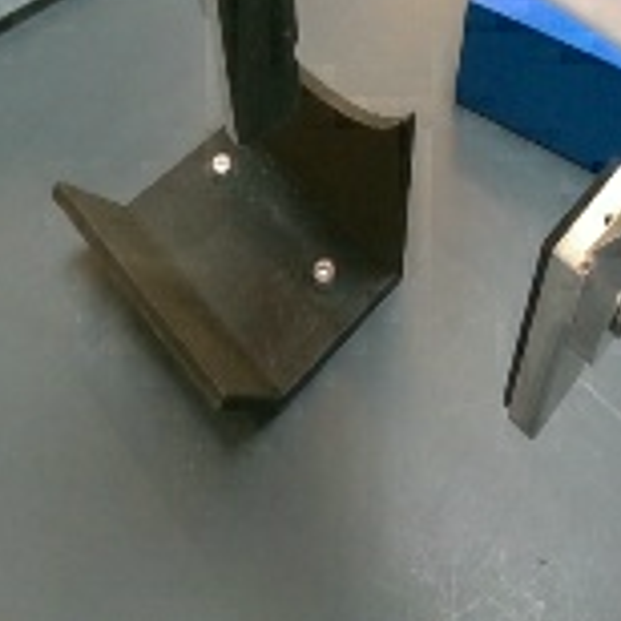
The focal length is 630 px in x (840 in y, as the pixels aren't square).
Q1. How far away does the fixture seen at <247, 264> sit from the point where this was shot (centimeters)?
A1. 30.2 centimeters.

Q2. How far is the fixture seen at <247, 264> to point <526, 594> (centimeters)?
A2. 16.4 centimeters.

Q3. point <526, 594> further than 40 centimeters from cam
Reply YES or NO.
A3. NO.

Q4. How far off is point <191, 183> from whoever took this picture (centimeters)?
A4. 32.7 centimeters.

